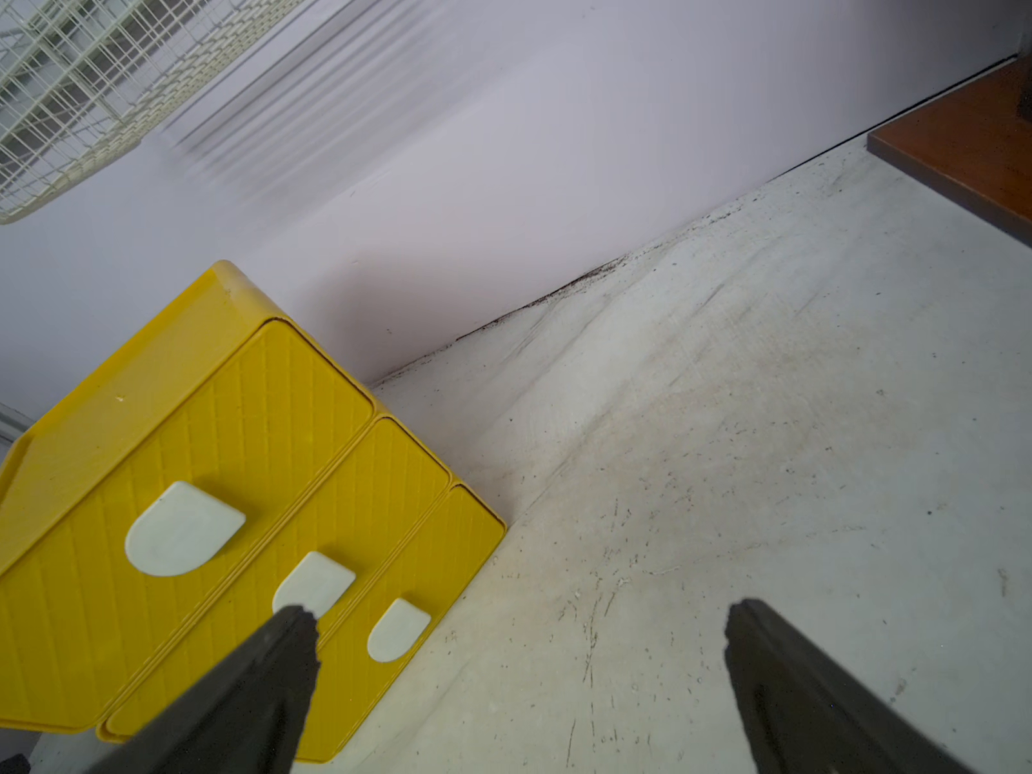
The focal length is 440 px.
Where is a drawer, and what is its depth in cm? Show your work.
Location: (75, 616)
Edges: (80, 500), (200, 610)
Size in the image = sqrt((200 - 80)**2 + (610 - 500)**2) = 163 px
Actual size ~ 6.9 cm
Distance = focal length * actual size / size in the image = 440 * 6.9 / 163 = 18.6 cm
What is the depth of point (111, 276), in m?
0.47
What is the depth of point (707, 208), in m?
0.45
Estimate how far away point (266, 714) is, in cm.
8.3
